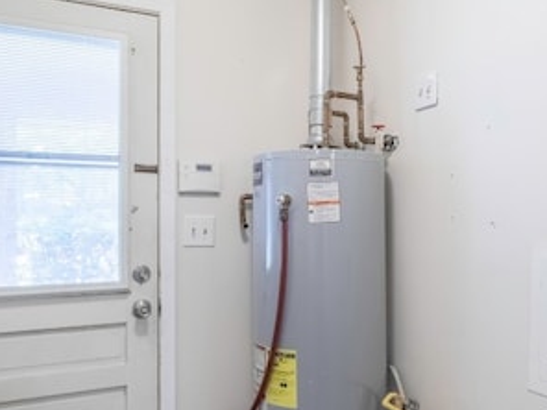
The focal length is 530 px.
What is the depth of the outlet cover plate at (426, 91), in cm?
193.2
